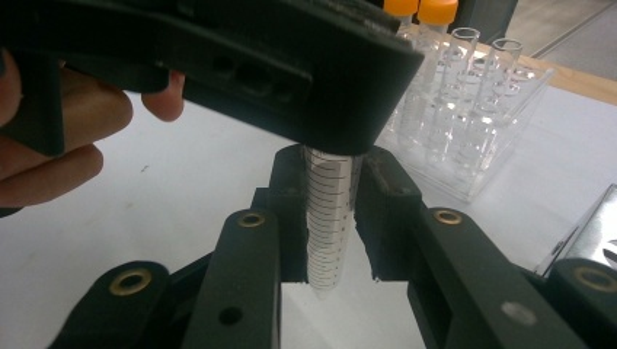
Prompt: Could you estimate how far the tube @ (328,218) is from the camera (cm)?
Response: Approximately 9 cm.

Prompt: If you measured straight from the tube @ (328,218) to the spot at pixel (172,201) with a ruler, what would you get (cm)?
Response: Approximately 19 cm.

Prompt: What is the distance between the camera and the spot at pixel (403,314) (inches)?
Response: Approximately 7 in.

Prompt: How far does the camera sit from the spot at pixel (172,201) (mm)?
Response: Approximately 247 mm.

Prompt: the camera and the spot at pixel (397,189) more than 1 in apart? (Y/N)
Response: Y.

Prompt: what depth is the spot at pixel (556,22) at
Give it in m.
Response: Approximately 2.14 m.

